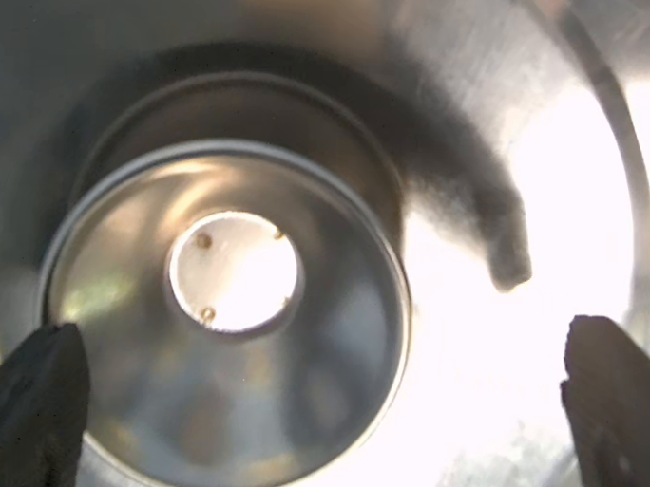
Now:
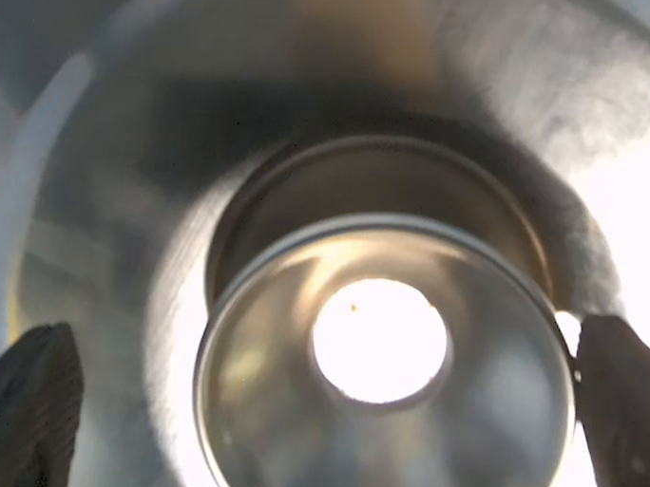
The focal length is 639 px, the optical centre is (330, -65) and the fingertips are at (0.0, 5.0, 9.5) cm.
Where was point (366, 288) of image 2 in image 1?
[222, 221]
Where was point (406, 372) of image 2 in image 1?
[258, 302]
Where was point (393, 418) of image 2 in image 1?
[247, 345]
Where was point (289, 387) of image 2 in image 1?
[144, 317]
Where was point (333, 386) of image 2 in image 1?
[189, 317]
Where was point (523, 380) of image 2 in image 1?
[368, 306]
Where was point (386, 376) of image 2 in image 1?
[239, 306]
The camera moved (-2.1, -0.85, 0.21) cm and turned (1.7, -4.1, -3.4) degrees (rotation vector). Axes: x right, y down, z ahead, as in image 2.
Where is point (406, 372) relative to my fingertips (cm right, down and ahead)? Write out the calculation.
Same point in image 1: (258, 302)
Lens distortion: small
Without the rotation = (258, 302) rotated by (-1.7, 4.1, 3.4) degrees = (281, 321)
Shift in x = 281 − 406 = -125 px
Pixels from centre = 281 − 330 = -49 px
Depth = (focal length × move right − pixels from centre × move ahead) ÷ shift = (639 × (-2.1) − (-49) × 0.21) ÷ (-125) = (-1341.9 − (-10.29)) ÷ (-125) = -1331.61 ÷ (-125) = 10.7 cm
Right of the camera ≈ 1.3 cm
Down from the camera ≈ 6.9 cm
From the fingertips = (right, down, depth) − fingertips = (1.3, 6.9, 10.7) − (0.0, 5.0, 9.5) = (1.3, 1.9, 1.2) cm
If I closed now, would that point be between the fingertips? no
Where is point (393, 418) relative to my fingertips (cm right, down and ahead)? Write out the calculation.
Same point in image 1: (247, 345)
Lens distortion: small
Without the rotation = (247, 345) rotated by (-1.7, 4.1, 3.4) degrees = (267, 364)
Shift in x = 267 − 393 = -126 px
Pixels from centre = 267 − 330 = -63 px
Depth = (focal length × move right − pixels from centre × move ahead) ÷ shift = (639 × (-2.1) − (-63) × 0.21) ÷ (-126) = (-1341.9 − (-13.23)) ÷ (-126) = -1328.67 ÷ (-126) = 10.5 cm
Right of the camera ≈ 1.1 cm
Down from the camera ≈ 7.4 cm
From the fingertips = (right, down, depth) − fingertips = (1.1, 7.4, 10.5) − (0.0, 5.0, 9.5) = (1.1, 2.4, 1.0) cm
If I closed now, would that point be between the fingertips? no
